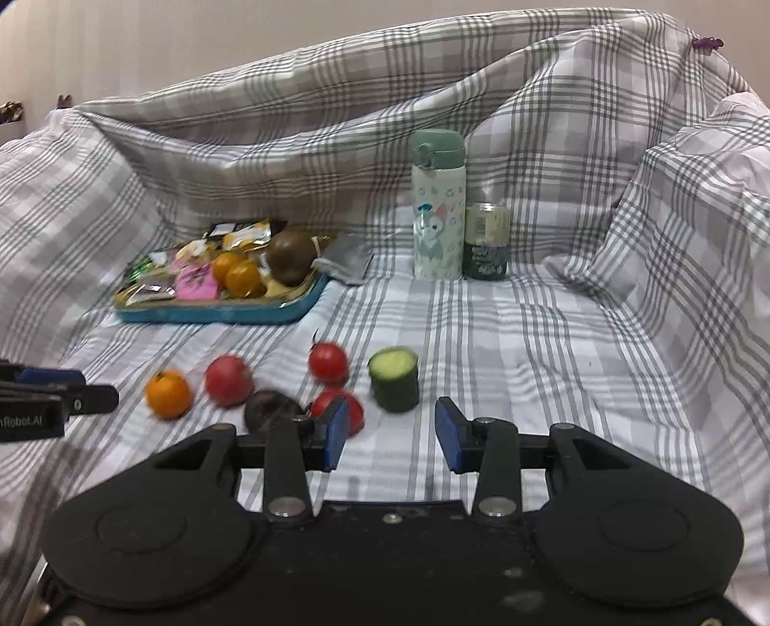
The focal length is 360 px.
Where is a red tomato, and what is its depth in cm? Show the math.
Pixel: (327, 361)
Opposite edges: (308, 363), (348, 363)
Apparent size = 348 - 308 = 40 px
Physical size ≈ 3.2 cm
Depth = focal length · physical size / apparent size = 360 · 3.2 / 40 = 28.8 cm
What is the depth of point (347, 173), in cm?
46.6
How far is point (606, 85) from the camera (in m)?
0.314
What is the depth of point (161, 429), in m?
0.241
